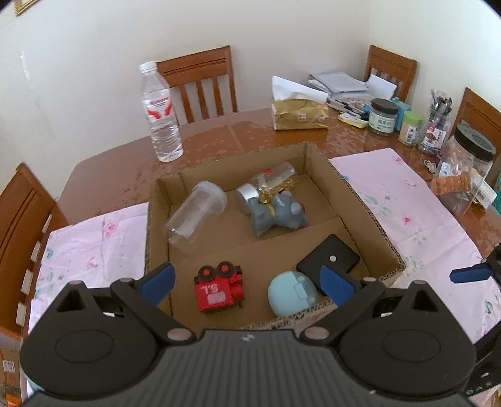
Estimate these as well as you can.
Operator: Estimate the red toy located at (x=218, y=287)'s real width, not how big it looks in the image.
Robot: around 5.0 centimeters
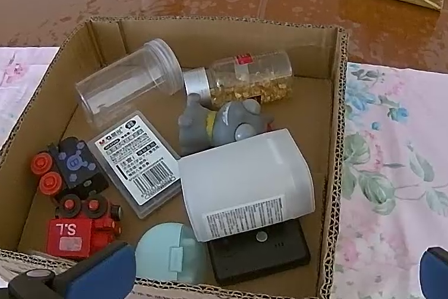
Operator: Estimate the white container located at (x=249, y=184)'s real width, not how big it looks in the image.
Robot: around 8.2 centimeters
